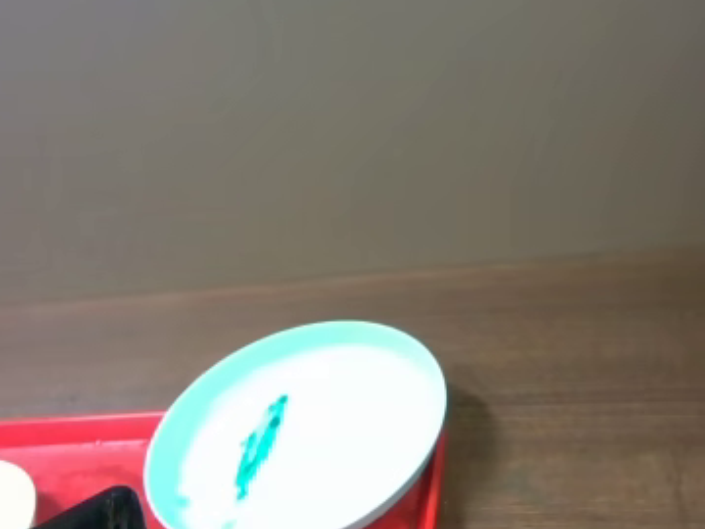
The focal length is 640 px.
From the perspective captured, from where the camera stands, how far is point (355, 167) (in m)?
0.61

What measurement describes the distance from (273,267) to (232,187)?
9.1 cm

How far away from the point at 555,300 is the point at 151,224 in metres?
0.41

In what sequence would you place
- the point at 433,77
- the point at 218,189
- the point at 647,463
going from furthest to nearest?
the point at 218,189 → the point at 433,77 → the point at 647,463

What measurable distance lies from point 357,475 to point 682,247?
0.39m

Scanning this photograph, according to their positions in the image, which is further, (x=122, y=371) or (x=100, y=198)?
(x=100, y=198)

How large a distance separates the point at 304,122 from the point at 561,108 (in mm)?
234

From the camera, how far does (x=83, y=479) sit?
436mm

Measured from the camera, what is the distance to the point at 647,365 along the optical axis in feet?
1.35

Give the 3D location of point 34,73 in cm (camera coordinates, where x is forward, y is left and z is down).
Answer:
(64.5, 29.1, -17.7)

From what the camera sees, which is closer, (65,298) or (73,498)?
(73,498)

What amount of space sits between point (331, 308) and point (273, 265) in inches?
4.21

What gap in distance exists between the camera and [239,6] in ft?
1.88

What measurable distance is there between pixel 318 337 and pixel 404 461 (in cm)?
13.1

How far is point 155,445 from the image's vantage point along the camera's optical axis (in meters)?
0.41

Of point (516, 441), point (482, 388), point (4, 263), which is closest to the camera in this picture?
point (516, 441)

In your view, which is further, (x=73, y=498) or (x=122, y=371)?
(x=122, y=371)

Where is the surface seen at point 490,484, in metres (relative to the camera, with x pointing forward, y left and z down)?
(0.347, -0.078, 0.124)

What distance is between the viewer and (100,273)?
0.73 metres

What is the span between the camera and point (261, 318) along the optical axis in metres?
0.61

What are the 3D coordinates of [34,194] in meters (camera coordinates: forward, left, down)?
(0.702, 0.318, -0.070)

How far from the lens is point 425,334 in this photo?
1.697 feet

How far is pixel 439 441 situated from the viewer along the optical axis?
0.37m
